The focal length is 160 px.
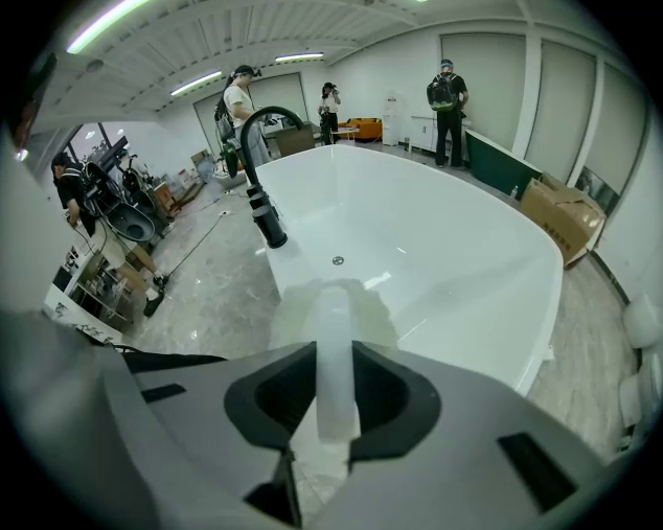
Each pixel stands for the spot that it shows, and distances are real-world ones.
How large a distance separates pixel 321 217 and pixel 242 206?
1.386m

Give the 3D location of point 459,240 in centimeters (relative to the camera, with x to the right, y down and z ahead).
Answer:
(51.0, -9.7, 52.3)

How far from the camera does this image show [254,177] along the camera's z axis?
1.532ft

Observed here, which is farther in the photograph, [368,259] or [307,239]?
[307,239]

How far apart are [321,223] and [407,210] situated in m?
0.620

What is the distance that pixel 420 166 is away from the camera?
0.560m

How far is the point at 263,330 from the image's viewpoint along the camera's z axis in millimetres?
799

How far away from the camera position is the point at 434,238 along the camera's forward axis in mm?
625

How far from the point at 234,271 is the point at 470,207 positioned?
4.756 feet

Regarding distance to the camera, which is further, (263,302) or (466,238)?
(263,302)

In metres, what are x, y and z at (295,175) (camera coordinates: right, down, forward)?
(-0.263, -0.653, 1.045)

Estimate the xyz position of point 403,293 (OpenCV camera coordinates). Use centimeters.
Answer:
(31.9, 12.6, 66.2)

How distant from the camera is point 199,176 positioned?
360.7 cm

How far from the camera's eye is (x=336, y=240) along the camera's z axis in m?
0.989

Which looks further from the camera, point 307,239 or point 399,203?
point 307,239

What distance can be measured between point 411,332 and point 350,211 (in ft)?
2.992

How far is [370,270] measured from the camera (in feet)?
2.570

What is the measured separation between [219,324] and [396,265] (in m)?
1.116

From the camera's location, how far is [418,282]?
2.210 ft

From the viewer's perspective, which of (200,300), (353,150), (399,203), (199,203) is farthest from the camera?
(199,203)

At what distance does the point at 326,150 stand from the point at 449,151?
2.259 meters

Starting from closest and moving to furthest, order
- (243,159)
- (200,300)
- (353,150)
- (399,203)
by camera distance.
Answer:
(243,159)
(399,203)
(353,150)
(200,300)

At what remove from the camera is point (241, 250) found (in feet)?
4.173
